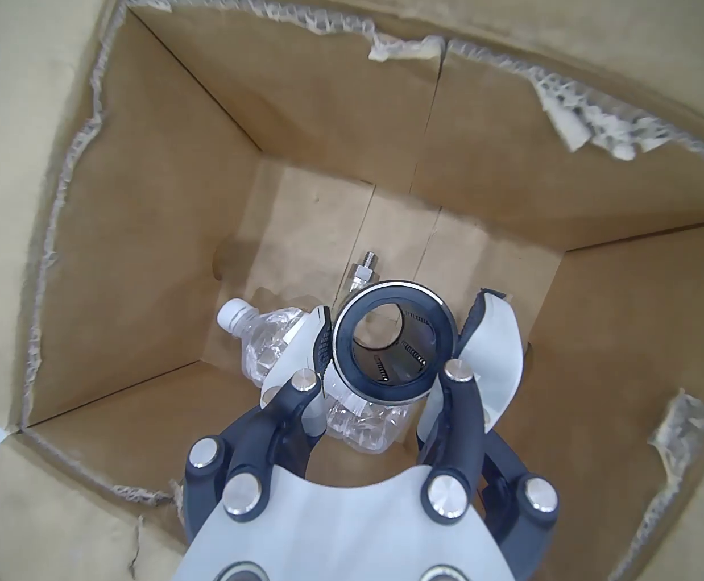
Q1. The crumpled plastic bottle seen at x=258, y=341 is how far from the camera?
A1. 225 mm or so.

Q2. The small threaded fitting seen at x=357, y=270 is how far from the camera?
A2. 238 mm or so.

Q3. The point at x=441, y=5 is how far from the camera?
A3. 81 mm or so.

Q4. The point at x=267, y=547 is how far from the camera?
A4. 50 mm or so.

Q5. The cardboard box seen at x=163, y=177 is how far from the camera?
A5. 167 mm or so.

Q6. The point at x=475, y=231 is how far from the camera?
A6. 243 mm or so.

